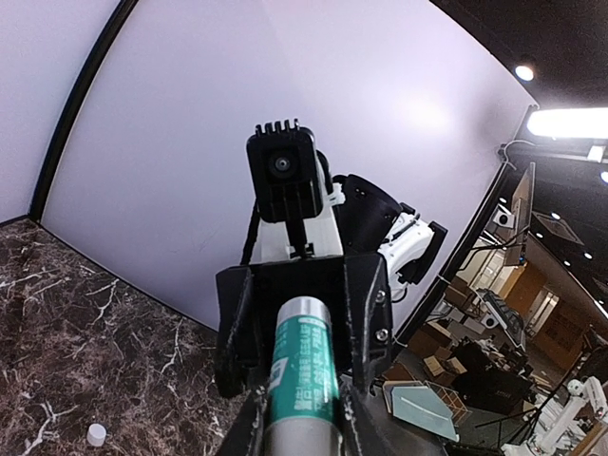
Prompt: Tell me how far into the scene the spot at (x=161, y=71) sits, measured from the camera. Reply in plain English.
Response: Along the camera's viewing axis, the spot at (x=161, y=71) is 63.8 centimetres out.

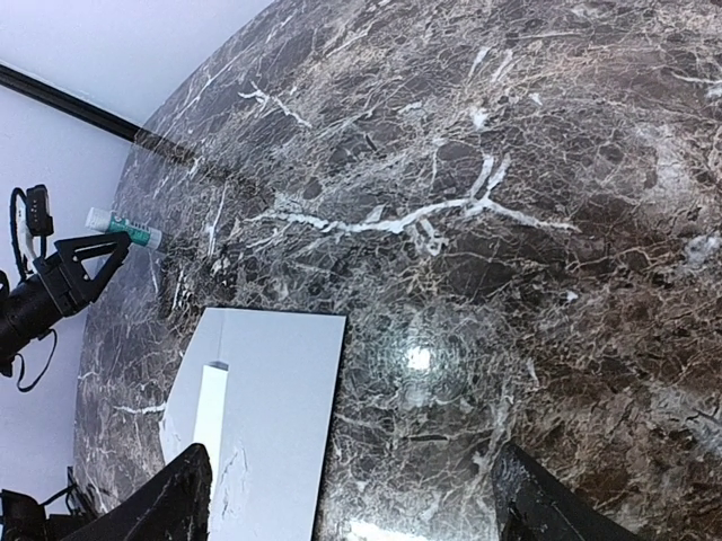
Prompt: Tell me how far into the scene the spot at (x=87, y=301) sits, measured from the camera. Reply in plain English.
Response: Along the camera's viewing axis, the spot at (x=87, y=301) is 31.0 centimetres out.

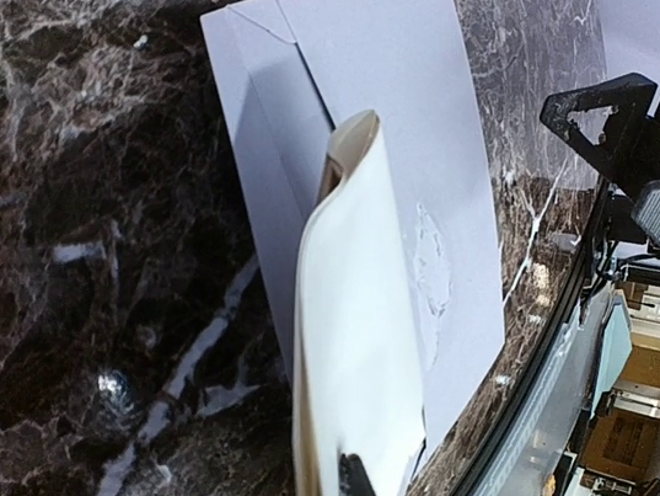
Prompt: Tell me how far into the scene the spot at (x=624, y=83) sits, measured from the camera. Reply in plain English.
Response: Along the camera's viewing axis, the spot at (x=624, y=83) is 17.5 centimetres out.

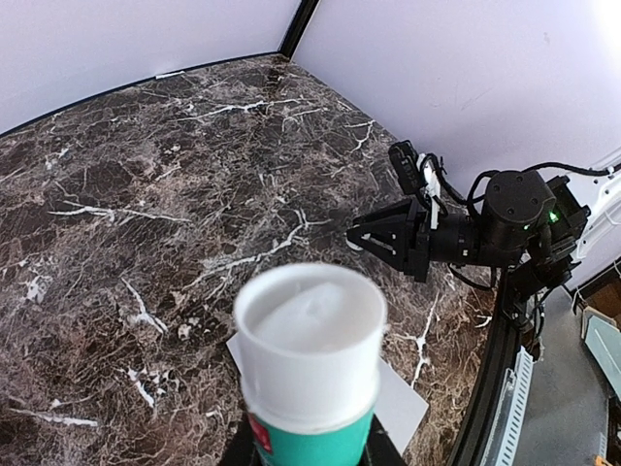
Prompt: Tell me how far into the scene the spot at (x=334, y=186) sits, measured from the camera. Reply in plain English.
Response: Along the camera's viewing axis, the spot at (x=334, y=186) is 51.2 centimetres out.

